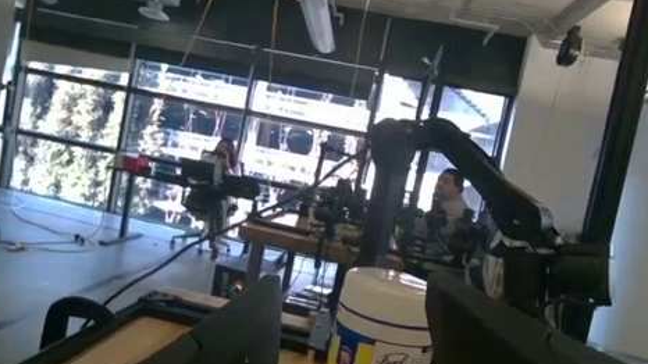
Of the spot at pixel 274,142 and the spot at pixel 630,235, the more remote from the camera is the spot at pixel 274,142.
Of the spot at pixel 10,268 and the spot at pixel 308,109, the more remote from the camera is the spot at pixel 308,109.
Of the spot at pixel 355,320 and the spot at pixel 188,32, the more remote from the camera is the spot at pixel 188,32.
